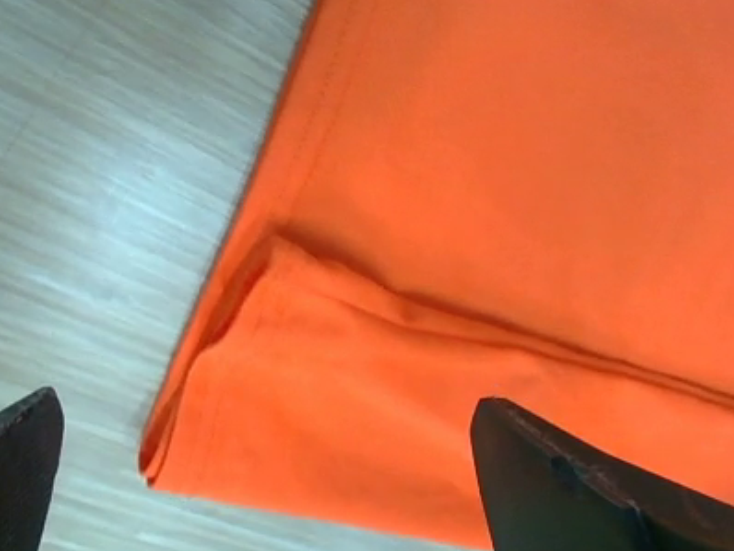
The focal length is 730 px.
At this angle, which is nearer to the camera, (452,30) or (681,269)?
(452,30)

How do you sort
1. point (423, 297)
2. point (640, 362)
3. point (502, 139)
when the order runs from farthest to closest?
point (640, 362)
point (423, 297)
point (502, 139)

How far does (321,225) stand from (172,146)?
0.187ft

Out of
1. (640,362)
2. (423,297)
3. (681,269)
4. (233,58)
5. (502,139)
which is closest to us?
(233,58)

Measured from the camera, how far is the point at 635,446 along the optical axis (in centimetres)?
33.7

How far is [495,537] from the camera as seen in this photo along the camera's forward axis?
13.5cm

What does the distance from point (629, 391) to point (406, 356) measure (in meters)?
0.107

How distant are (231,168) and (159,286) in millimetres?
49

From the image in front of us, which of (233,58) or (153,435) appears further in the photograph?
(153,435)

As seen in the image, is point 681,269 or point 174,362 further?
point 681,269

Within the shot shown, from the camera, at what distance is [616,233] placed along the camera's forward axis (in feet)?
0.936

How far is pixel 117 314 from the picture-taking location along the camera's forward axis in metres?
0.247

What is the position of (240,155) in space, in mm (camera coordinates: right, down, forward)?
(-41, -39, 233)

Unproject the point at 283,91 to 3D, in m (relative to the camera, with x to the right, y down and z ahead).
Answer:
(-0.027, -0.058, 0.228)

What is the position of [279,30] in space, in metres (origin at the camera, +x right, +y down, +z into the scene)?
(-0.026, -0.073, 0.218)

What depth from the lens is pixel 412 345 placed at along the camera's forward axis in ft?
0.913

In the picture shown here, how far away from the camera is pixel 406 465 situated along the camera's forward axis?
1.021 feet

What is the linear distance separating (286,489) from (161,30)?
0.184 metres

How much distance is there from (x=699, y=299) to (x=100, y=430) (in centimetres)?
24.8

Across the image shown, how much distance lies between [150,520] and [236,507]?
0.037 m

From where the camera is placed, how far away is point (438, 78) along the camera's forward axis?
238mm

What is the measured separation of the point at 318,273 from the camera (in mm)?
246

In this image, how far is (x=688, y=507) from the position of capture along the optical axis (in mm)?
91
